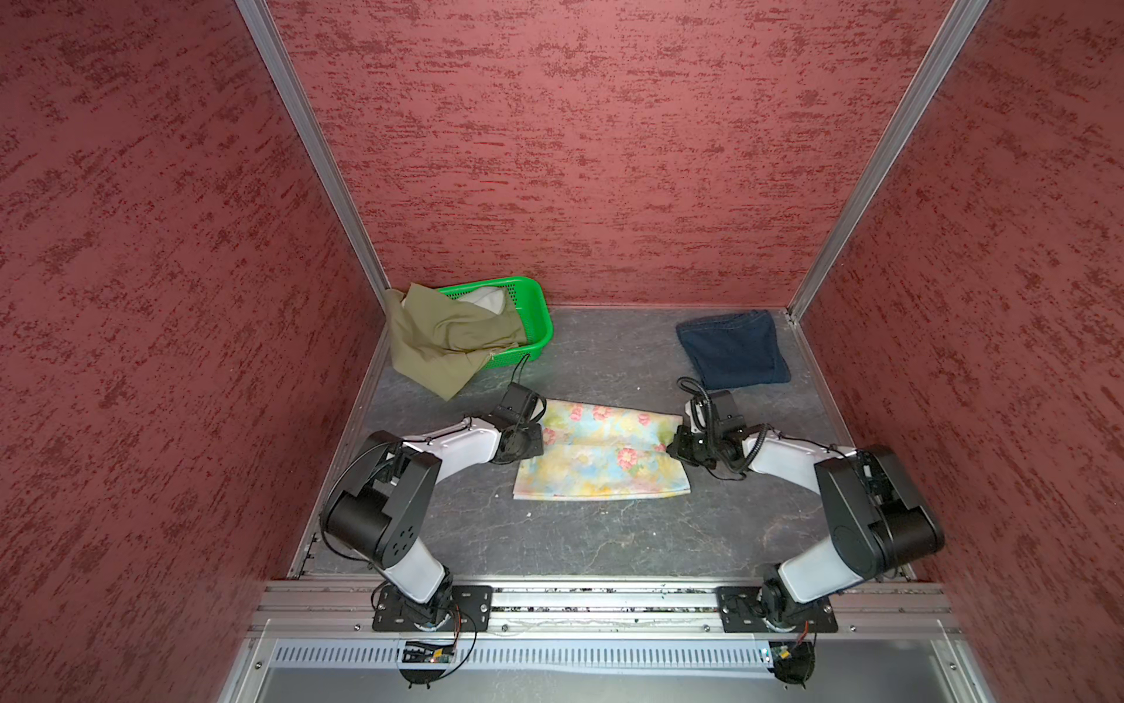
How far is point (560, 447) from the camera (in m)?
0.950
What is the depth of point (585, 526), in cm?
84.9
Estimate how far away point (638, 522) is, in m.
0.856
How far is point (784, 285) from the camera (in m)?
1.218
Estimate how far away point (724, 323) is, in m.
1.164
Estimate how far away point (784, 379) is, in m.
1.057
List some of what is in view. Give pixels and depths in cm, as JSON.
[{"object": "olive green skirt", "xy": [440, 341], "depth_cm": 114.1}, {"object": "blue denim skirt", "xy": [726, 350], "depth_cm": 112.4}, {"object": "aluminium front rail", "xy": [525, 607], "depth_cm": 76.6}]
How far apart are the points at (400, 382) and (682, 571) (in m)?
0.776
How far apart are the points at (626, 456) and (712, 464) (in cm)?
17.9
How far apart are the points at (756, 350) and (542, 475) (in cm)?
64.1
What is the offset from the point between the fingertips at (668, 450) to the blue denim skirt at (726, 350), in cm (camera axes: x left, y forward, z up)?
-19.2, 17.0, 22.5
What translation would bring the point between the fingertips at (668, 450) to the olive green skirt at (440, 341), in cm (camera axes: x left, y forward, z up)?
57.3, 18.7, 24.8
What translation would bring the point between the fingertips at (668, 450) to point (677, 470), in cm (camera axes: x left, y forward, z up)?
-0.5, -6.1, -2.9
